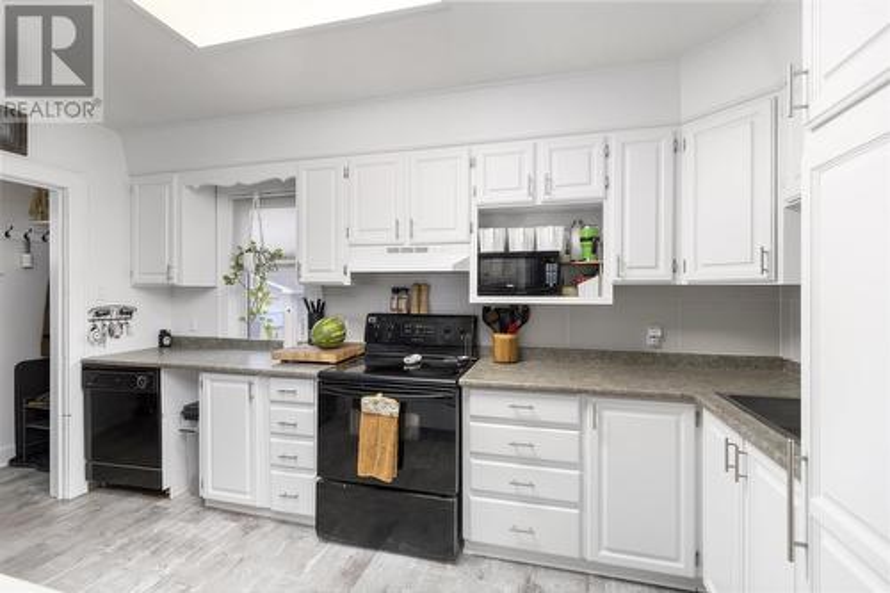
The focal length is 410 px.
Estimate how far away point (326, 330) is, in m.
2.536
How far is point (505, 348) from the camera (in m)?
2.324
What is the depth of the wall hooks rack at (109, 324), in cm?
285.8
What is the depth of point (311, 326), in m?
2.848
